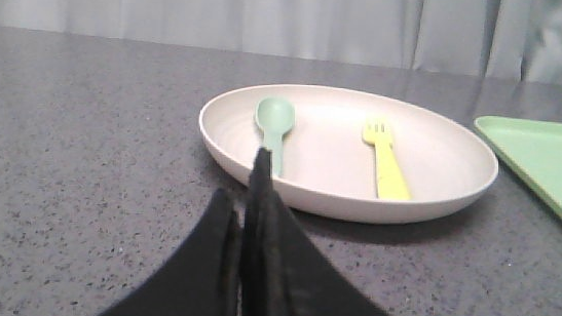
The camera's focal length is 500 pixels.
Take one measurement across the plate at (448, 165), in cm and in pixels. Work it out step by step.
Real size: about 20.6 cm
Opposite edges: (202, 132), (494, 177)
Apparent size = sqrt((494 - 202)^2 + (177 - 132)^2) = 295 px
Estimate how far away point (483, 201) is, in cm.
37.5
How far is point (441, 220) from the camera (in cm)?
34.2
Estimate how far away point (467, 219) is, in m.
0.35
